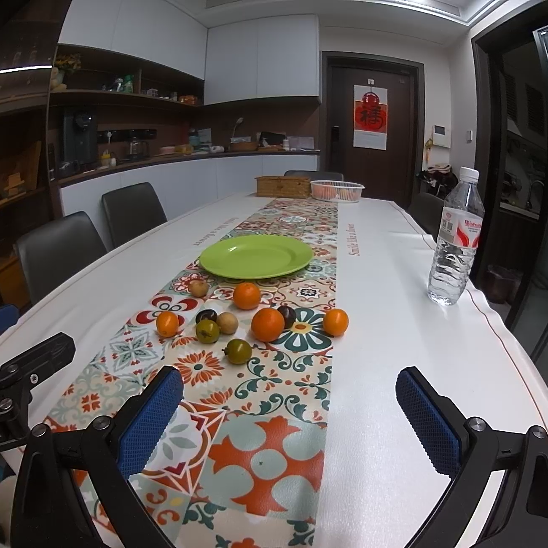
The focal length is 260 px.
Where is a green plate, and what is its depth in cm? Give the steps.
Location: (259, 256)
Edges: (199, 260), (312, 253)
Apparent span = √((312 - 199)² + (260 - 253)²) = 113 px
Actual span ≈ 21.7 cm
Distance = focal length · actual span / apparent span = 260 · 21.7 / 113 = 49.9 cm
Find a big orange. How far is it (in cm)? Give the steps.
Location: (268, 322)
Edges: (255, 337), (279, 312)
Apparent span = √((279 - 255)² + (337 - 312)²) = 35 px
Actual span ≈ 4.0 cm
Distance = focal length · actual span / apparent span = 260 · 4.0 / 35 = 29.7 cm
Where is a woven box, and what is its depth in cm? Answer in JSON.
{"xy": [270, 185], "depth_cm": 118.0}
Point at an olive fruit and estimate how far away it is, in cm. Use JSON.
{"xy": [289, 315], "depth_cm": 32.1}
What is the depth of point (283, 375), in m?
0.257
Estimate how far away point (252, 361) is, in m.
0.277
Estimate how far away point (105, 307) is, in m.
0.358
